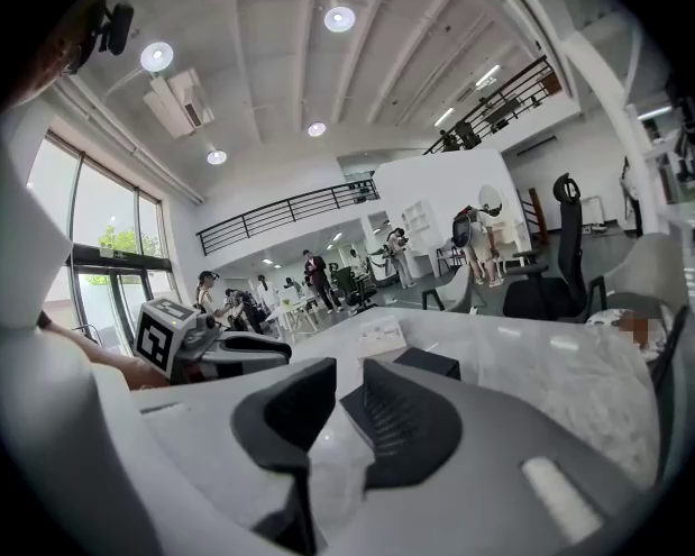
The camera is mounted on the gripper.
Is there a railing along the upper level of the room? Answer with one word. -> Yes
From the camera's point of view, how much farther is the spot at column 337, row 137 than the spot at column 458, row 145? [m] Format: JSON -> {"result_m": 1.51}
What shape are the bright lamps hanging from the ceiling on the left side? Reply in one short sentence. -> The lamps are round.
Which of the spot at column 411, row 166 and the box seen at column 446, row 363 is the camera farther from? Format: JSON -> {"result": "spot at column 411, row 166"}
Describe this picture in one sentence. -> A fisheye view over a gripper's dark jaws shows a shiny white table in a bright, high-ceilinged room, with several people and chairs in the background.
